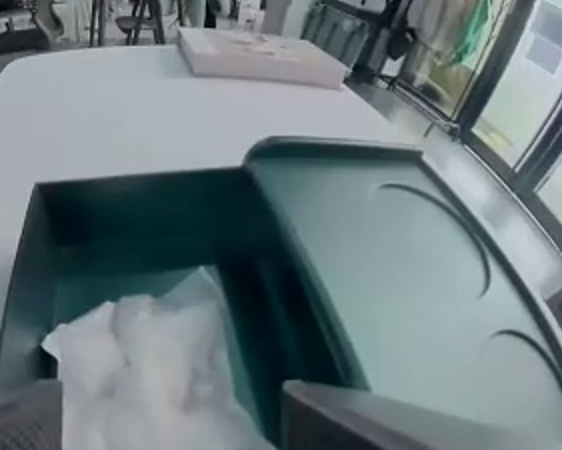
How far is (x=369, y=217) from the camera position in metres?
0.171

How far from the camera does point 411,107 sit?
3.270 m

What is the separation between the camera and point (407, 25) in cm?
261.3

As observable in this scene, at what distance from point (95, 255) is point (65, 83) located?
0.325 metres

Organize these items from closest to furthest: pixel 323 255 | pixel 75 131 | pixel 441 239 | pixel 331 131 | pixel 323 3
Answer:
1. pixel 323 255
2. pixel 441 239
3. pixel 75 131
4. pixel 331 131
5. pixel 323 3

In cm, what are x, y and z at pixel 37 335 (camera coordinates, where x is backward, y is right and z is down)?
(-10.8, -11.4, 5.6)

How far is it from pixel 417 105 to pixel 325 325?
12.496 ft

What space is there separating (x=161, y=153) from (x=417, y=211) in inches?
8.60

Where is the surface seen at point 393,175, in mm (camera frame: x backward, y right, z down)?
(-209, 75, -32)

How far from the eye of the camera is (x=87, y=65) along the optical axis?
374 mm

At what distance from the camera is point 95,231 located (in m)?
0.152

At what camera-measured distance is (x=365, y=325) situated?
0.409 feet

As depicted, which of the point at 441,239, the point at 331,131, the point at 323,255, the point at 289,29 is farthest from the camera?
the point at 289,29

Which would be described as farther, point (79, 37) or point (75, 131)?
point (79, 37)

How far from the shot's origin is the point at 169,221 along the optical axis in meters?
0.170

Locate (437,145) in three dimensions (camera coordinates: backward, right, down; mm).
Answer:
(-2753, 1424, -696)

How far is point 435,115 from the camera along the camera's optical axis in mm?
3189

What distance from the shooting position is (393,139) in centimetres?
45.7

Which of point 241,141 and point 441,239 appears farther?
point 241,141

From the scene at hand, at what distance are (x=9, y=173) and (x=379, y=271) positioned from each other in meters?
0.289

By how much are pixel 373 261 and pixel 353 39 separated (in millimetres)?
3467

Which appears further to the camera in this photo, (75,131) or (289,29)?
(289,29)

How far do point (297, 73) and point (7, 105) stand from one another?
0.435 m
